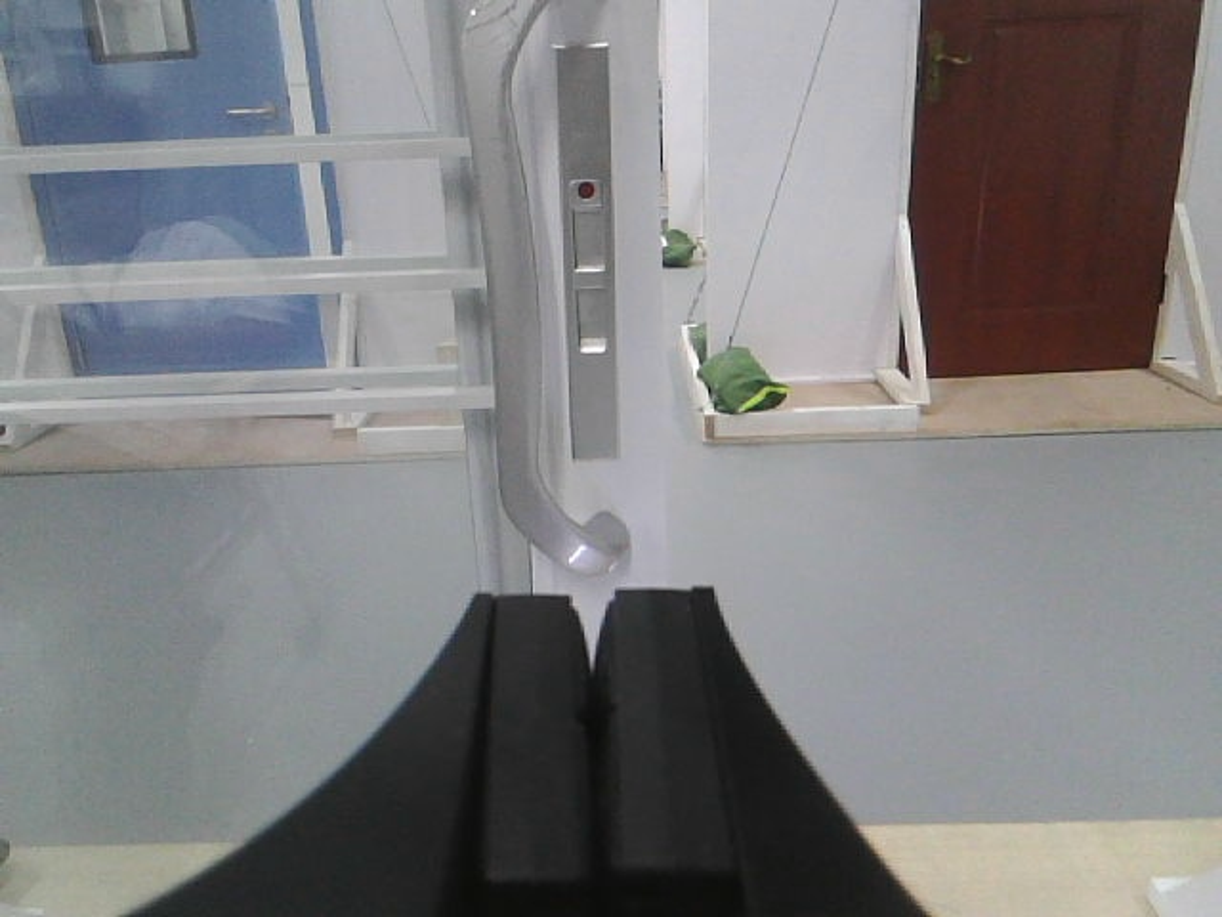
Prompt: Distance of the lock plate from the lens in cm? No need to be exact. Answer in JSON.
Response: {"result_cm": 49}

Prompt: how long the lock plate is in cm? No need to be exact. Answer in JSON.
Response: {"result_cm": 21}

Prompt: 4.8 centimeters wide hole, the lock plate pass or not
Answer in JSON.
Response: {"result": true}

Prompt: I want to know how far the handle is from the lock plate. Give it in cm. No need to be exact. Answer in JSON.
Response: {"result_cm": 7}

